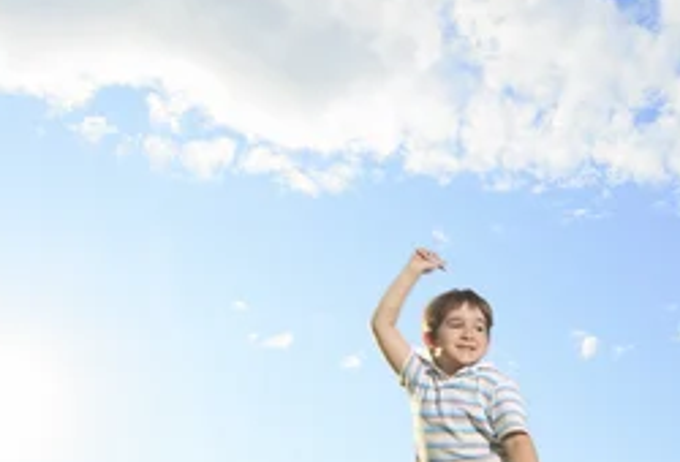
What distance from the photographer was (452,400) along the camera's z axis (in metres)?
3.78

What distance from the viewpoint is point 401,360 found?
13.3ft

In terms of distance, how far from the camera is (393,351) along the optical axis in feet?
13.4

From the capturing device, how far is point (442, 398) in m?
3.82

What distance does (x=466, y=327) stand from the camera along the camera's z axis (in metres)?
4.12
